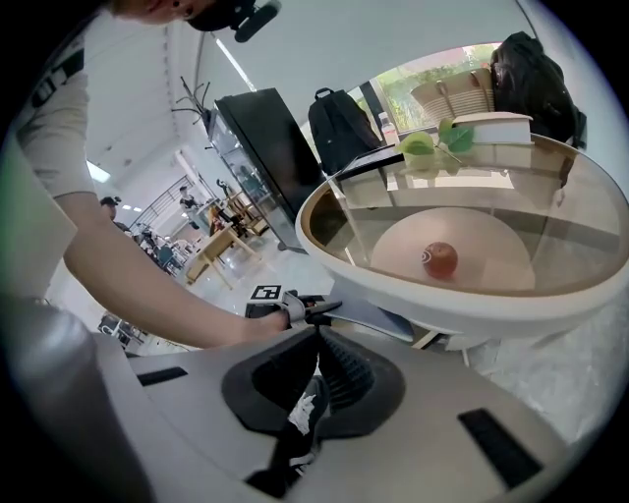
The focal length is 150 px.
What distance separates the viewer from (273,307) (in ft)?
0.790

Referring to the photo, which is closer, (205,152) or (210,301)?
(210,301)

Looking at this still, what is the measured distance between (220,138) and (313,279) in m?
1.036

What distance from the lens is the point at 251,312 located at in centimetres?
23.6

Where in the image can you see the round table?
(462, 300)

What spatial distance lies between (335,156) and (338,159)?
0.080ft

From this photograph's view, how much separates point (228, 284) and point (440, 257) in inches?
68.71

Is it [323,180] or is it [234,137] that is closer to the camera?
[234,137]

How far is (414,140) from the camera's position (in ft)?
0.672

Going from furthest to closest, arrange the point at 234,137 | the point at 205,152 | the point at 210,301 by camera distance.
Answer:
the point at 205,152
the point at 210,301
the point at 234,137

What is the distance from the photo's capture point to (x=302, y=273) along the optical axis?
0.980 meters

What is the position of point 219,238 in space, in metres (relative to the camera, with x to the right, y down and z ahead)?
(-0.885, -0.142, 1.223)

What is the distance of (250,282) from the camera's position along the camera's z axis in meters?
1.311

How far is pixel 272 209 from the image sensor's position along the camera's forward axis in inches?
36.91

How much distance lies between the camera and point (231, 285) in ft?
4.926

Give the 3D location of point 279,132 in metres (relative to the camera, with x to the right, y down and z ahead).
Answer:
(-0.214, -0.713, 0.716)

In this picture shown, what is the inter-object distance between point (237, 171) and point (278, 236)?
1.939 feet

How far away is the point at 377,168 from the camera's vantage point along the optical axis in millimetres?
272
